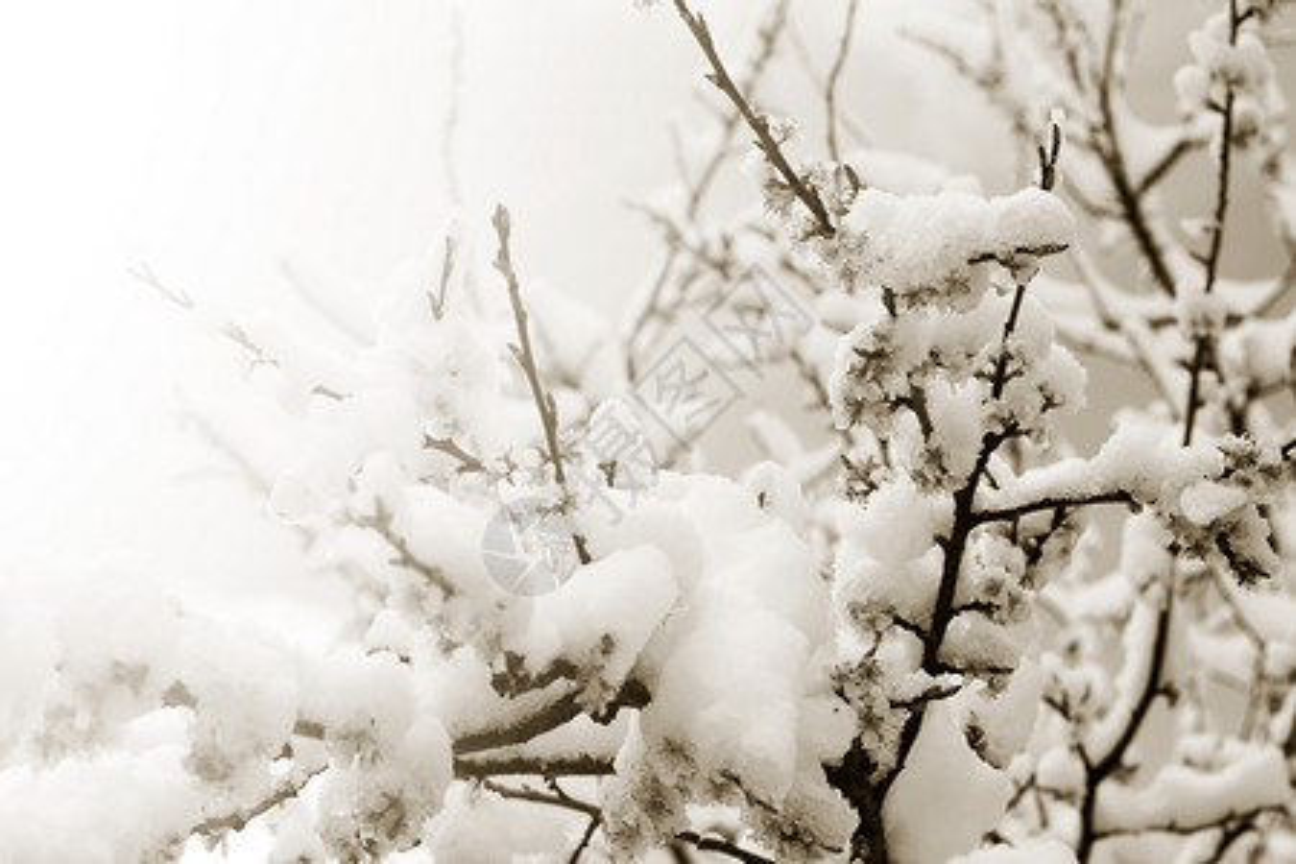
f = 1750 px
Question: For this image, determine the depth of the thin twig near 531,370. (Unit: centimetres)
Answer: 85.0

Question: How far does point 882,545 lie from the point of view of this shot (centimetres)?
Answer: 102.7

Question: Camera-to-point 427,531 range (centimetres)?
Answer: 80.5

Question: please estimate depth for point 416,321
(Unit: centimetres)
Answer: 95.9

